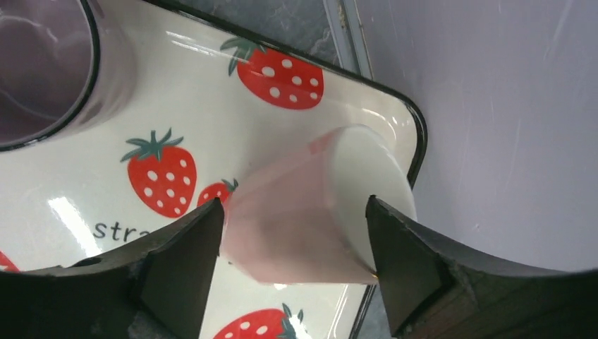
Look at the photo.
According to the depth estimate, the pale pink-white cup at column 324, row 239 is 5.6 inches from the camera.
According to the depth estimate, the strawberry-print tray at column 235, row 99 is 8.8 inches from the camera.
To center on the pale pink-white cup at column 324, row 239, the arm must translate right.
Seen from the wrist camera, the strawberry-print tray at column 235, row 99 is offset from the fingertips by 1.7 inches left.
